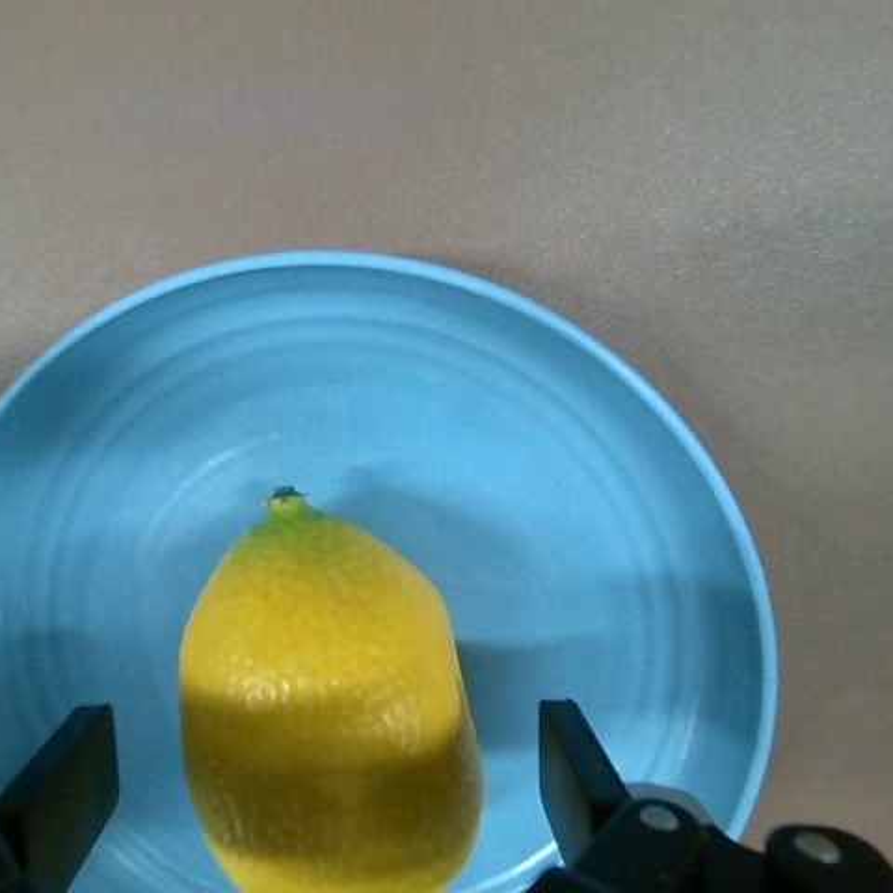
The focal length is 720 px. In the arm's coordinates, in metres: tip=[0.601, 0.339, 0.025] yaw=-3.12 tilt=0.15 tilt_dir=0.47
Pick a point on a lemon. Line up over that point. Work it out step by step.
Lemon: pixel (330, 698)
Where the gripper would land: (329, 711)
Gap right in the picture ≈ 0.006 m
Gap up in the picture ≈ 0.022 m
Picture right, in the arm's axes = (cos(yaw), sin(yaw)) = (cos(-3.12), sin(-3.12)) = (-1.000, -0.022)
Picture up, in the arm's axes = (-sin(yaw), cos(yaw)) = (0.022, -1.000)
Move = gap right × picture right + gap up × picture up = 0.006 × (-1.000, -0.022) + 0.022 × (0.022, -1.000) = (-0.006, -0.022) m
Target = tip + move = (0.601, 0.339) + (-0.006, -0.022) = (0.595, 0.317) m
Length of the move = √((-0.006)² + (-0.022)²) = 0.023 m
Already lined up (within 0.02 m)? 0.023 ≥ 0.02, so no
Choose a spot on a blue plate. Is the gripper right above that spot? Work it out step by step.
Blue plate: pixel (337, 373)
Where the gripper would land: (329, 711)
Gap right in the picture ≈ 0.001 m
Gap up in the picture ≈ 0.076 m
Picture right, in the arm's axes = (cos(yaw), sin(yaw)) = (cos(-3.12), sin(-3.12)) = (-1.000, -0.022)
Picture up, in the arm's axes = (-sin(yaw), cos(yaw)) = (0.022, -1.000)
Move = gap right × picture right + gap up × picture up = 0.001 × (-1.000, -0.022) + 0.076 × (0.022, -1.000) = (0.001, -0.076) m
Target = tip + move = (0.601, 0.339) + (0.001, -0.076) = (0.602, 0.263) m
Length of the move = √(0.001² + (-0.076)²) = 0.076 m
Lined up (within 0.02 m)? 0.076 ≥ 0.02, so no
